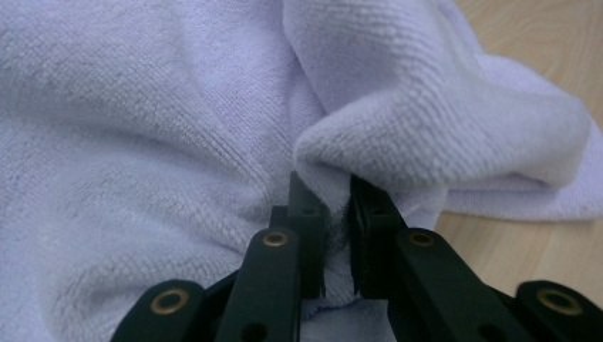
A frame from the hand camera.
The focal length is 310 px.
(1) Depth estimate for point (2, 136), please. In mm, please. Digits only.
Solution: 104
(2) Could you work out the distance between point (219, 106) and point (2, 136)? In mm, please. Digits only.
Solution: 73
(3) I need to know if point (51, 150) is closer than 80 millimeters to the camera. Answer yes or no.
Solution: no
(4) which one closer to camera, point (390, 99) or point (118, 156)?
Solution: point (390, 99)
(5) Along the viewing direction, how far away is point (204, 79)? In mm, please. Digits only.
Solution: 119
(6) If I'm looking through this camera, how far away is point (219, 106)? In mm, please. Digits only.
Solution: 114
(7) distance camera point (559, 217)
In mm, please. Digits only.
Solution: 147
